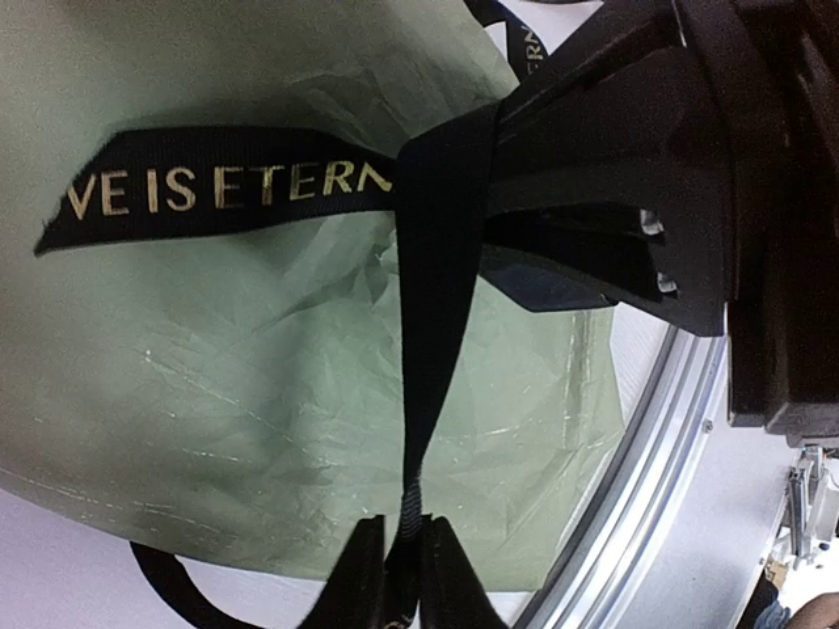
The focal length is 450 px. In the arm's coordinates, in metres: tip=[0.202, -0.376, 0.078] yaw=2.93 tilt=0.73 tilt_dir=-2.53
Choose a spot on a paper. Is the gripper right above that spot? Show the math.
Paper: pixel (235, 393)
Going straight down, the gripper lands at: (341, 484)
Offset right in the image ≈ -0.032 m
Offset up in the image ≈ 0.030 m
Image right, in the arm's axes = (cos(yaw), sin(yaw)) = (cos(2.93), sin(2.93)) = (-0.978, 0.210)
Image up, in the arm's axes = (-sin(yaw), cos(yaw)) = (-0.210, -0.978)
Move = offset right × image right + offset up × image up = -0.032 × (-0.978, 0.210) + 0.030 × (-0.210, -0.978) = (0.025, -0.036) m
New position = tip + move = (0.202, -0.376) + (0.025, -0.036) = (0.227, -0.412) m
Length of the move = √(0.025² + (-0.036)²) = 0.044 m
Lined up (within 0.02 m)? 0.044 ≥ 0.02, so no
